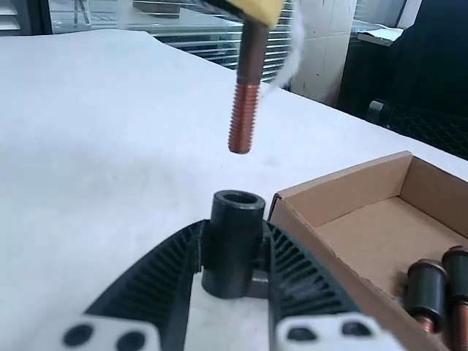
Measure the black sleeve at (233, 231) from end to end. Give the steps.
Real span ≈ 4.1 cm
Endpoints: (218, 297), (244, 191)
Span in pixels = √((244 − 218)² + (297 − 191)²) = 109 px
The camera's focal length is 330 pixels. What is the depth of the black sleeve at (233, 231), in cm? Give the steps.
Depth = focal length × real span ÷ span in pixels = 330 × 4.1 ÷ 109 = 12.4 cm
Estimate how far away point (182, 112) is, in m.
0.413
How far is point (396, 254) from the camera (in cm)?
22.9
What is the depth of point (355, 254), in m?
0.224
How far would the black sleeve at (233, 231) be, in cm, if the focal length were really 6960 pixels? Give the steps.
Depth = focal length × real span ÷ span in pixels = 6960 × 4.1 ÷ 109 = 261.8 cm
